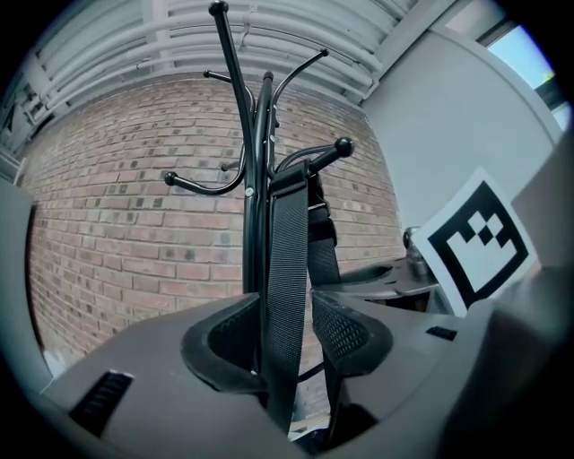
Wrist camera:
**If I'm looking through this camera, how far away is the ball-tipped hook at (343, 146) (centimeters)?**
11.4 centimeters

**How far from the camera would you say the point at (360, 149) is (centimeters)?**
77.1 centimeters

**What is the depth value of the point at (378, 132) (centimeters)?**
88.5 centimeters

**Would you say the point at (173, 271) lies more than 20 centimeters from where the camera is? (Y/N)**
Y

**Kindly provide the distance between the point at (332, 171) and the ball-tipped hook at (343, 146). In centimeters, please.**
59.1 centimeters

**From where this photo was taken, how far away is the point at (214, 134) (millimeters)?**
491 millimeters

